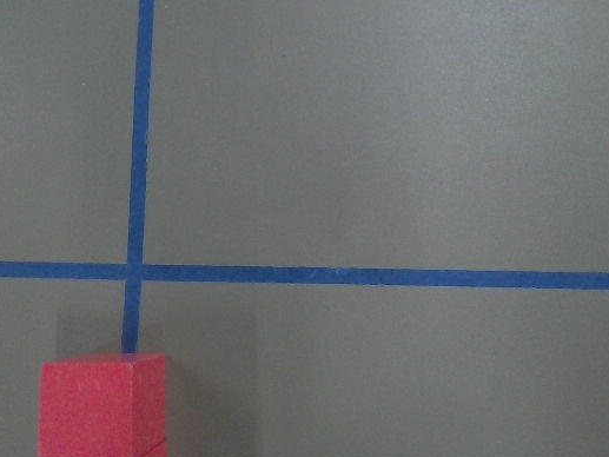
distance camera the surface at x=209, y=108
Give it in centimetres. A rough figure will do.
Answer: 35 centimetres
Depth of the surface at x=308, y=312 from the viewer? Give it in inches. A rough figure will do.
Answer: 13 inches
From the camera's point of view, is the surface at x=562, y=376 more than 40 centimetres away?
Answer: no
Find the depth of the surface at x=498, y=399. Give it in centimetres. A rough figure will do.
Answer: 31 centimetres
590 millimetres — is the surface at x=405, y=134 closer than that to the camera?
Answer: yes
